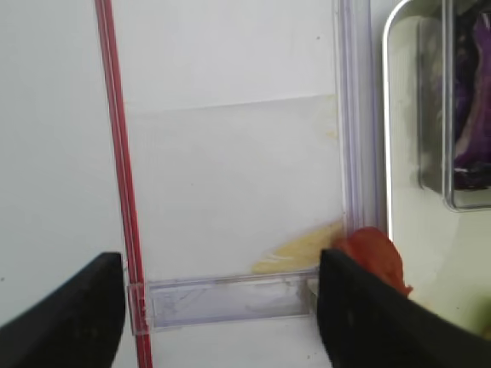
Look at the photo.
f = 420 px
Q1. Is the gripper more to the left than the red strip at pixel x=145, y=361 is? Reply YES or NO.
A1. NO

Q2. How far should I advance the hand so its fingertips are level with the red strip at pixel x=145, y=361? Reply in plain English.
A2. The red strip at pixel x=145, y=361: 6.0 inches.

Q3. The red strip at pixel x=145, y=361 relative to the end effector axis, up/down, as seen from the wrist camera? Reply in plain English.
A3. Approximately 7.0 inches down.

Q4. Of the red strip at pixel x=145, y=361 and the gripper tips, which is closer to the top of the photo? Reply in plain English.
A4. The gripper tips are nearer the top of the photo than the red strip at pixel x=145, y=361.

